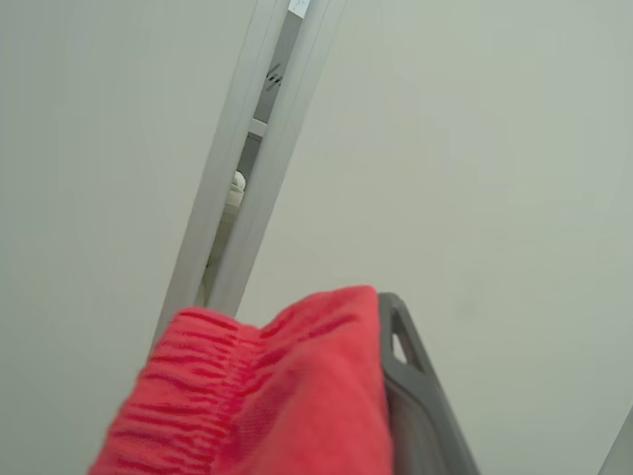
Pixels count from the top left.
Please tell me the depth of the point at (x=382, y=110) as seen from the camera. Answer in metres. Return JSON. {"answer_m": 0.528}
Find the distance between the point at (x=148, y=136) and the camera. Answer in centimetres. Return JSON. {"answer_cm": 46.8}
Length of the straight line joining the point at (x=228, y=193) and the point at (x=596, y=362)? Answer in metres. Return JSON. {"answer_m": 0.724}
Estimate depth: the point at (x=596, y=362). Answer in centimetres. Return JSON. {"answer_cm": 76.6}
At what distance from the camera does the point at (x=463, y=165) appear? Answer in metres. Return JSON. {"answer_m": 0.577}
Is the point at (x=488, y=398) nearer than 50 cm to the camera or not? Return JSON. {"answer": false}
